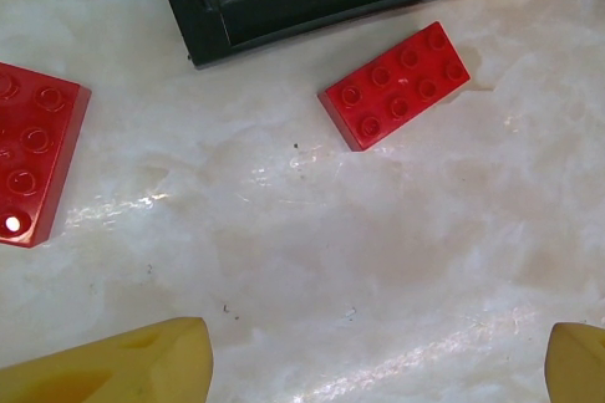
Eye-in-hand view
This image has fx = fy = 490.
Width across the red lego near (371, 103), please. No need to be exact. 3 cm
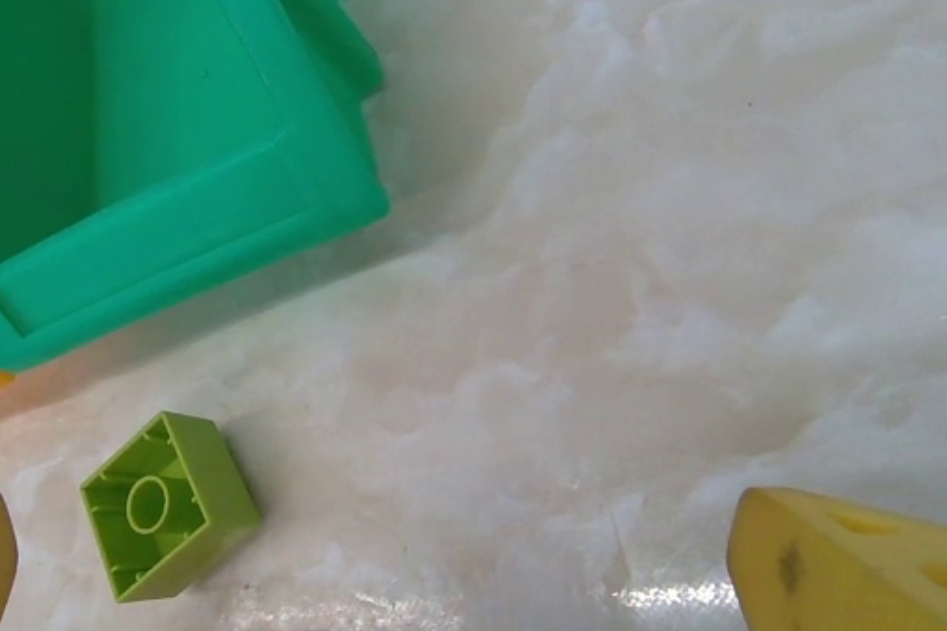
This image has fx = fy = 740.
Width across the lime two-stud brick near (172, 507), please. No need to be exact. 4 cm
